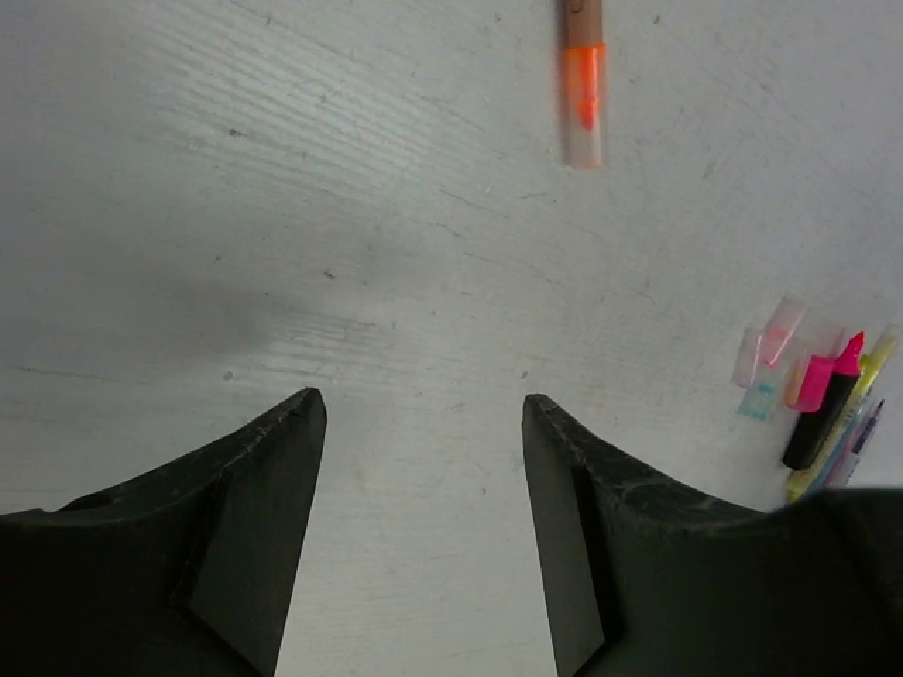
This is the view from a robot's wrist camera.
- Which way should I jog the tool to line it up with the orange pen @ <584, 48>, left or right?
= right
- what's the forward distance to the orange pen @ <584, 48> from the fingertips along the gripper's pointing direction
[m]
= 0.101
